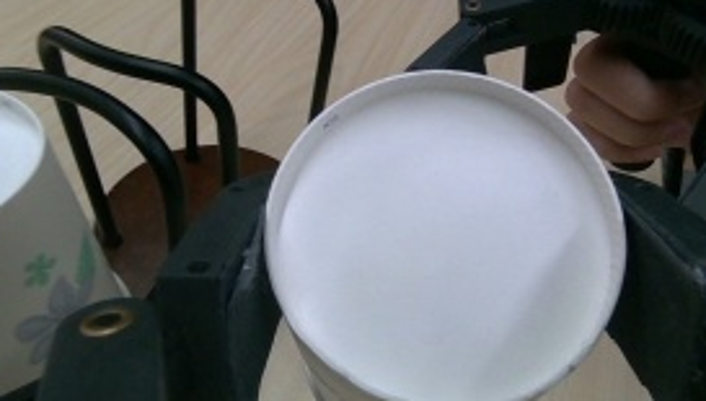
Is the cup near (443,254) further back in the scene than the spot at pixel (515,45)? no
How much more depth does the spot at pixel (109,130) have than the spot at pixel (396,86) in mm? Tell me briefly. My estimate is 237 mm.
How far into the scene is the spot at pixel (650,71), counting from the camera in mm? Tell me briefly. Its depth is about 205 mm.
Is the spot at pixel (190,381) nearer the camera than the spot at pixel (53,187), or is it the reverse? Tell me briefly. The spot at pixel (190,381), I think.
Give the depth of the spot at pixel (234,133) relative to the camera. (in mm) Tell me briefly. Somewhere near 180 mm.
